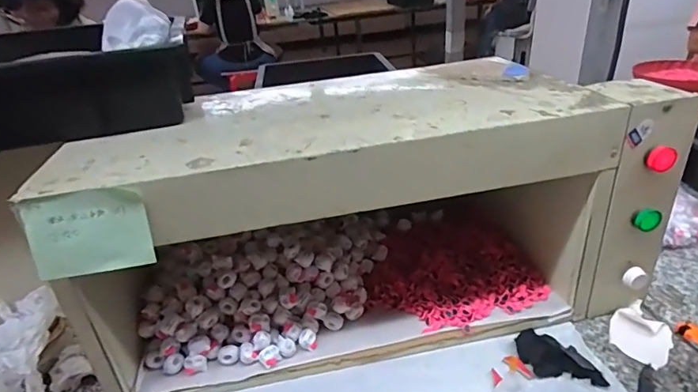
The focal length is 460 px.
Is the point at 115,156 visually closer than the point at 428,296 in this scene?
Yes

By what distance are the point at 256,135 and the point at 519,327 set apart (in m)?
0.41

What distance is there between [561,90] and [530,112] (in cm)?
9.1

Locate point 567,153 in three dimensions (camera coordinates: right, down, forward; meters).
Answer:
(0.228, -0.044, 0.480)

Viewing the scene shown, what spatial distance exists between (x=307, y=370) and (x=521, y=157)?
1.136ft

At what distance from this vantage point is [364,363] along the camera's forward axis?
55.5 cm

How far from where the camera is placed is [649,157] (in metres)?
0.49

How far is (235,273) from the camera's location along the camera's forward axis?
0.60 m

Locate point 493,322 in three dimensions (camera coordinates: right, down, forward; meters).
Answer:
(0.186, 0.162, 0.583)

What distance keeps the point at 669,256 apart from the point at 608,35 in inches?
14.77

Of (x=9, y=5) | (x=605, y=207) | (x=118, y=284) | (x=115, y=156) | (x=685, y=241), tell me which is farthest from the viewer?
(x=9, y=5)

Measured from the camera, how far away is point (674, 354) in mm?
534

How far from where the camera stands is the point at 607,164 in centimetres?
49.8

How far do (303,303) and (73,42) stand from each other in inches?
20.90

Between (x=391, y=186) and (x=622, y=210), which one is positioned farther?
(x=622, y=210)

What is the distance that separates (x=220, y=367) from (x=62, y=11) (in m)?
1.11

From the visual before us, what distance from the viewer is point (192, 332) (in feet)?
1.84

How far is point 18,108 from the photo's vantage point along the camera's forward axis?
639 mm

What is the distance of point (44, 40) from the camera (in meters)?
0.66

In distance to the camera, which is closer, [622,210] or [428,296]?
[622,210]

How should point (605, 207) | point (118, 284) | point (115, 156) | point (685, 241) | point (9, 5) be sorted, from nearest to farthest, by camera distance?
1. point (115, 156)
2. point (605, 207)
3. point (118, 284)
4. point (685, 241)
5. point (9, 5)

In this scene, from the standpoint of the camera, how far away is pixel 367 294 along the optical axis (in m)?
0.64

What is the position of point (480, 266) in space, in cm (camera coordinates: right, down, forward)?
(19.3, 10.5, 67.2)
